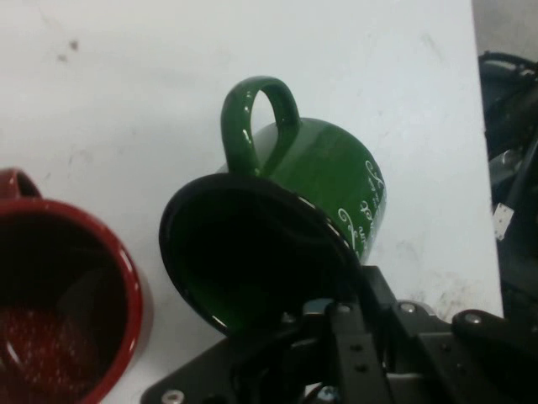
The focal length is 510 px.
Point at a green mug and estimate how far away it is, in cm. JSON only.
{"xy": [270, 235], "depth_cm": 22.4}
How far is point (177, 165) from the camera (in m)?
0.318
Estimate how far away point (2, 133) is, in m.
0.313
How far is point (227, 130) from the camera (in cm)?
16.3
